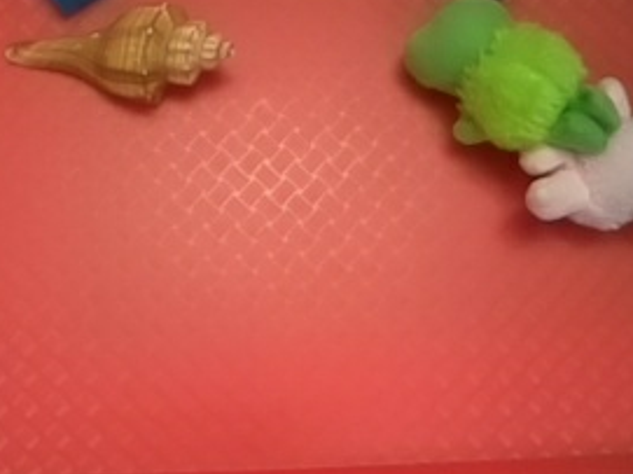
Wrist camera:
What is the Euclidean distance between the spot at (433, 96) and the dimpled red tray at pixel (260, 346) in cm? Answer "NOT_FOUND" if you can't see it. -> I'd say 11.5 centimeters.
